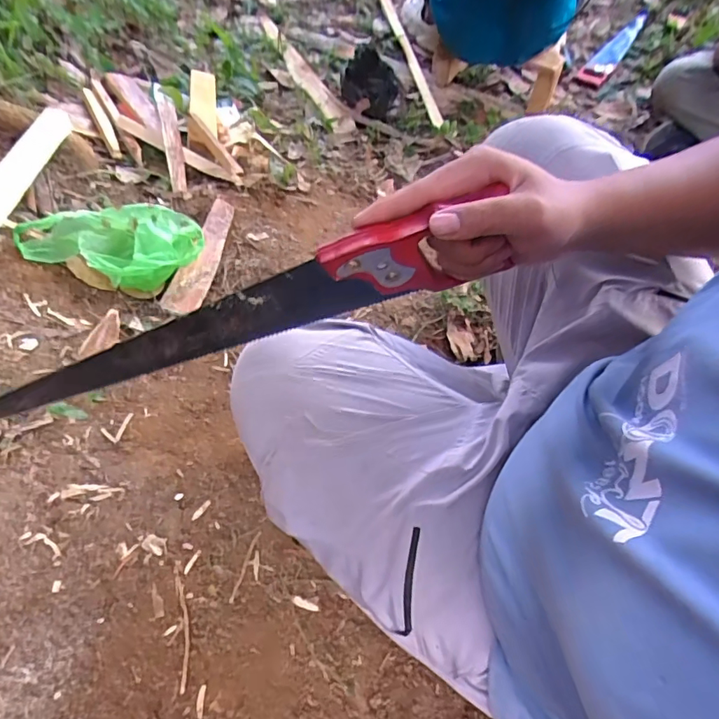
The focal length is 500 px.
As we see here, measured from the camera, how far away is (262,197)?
102.0cm

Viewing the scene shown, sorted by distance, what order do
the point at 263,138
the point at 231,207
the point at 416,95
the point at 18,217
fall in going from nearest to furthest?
the point at 18,217
the point at 231,207
the point at 263,138
the point at 416,95

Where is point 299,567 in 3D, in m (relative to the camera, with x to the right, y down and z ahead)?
(-0.063, 0.217, 0.523)

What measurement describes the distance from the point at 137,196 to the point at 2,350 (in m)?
0.414

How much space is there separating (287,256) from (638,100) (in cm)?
132.6

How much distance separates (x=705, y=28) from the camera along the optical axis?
162.1 cm

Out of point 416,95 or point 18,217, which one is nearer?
point 18,217

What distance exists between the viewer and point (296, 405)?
46.1cm

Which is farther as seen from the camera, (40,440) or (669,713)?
(40,440)

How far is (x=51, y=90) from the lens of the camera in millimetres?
1081

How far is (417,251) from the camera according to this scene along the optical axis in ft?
1.173

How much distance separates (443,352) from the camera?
836 mm

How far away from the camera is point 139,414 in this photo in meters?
0.616

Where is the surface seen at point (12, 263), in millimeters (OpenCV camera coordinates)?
(-495, -137, 716)

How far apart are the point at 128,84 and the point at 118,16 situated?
0.491 metres

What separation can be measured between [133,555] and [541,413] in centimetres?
42.0

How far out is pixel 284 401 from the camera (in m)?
0.464

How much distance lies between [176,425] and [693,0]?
2.162m

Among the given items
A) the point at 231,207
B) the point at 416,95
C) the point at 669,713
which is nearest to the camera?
the point at 669,713

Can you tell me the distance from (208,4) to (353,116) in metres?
0.842

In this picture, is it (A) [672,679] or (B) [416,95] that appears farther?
(B) [416,95]

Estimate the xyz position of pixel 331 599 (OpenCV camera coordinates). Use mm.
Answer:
(-30, 253, 530)

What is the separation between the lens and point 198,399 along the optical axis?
674 mm
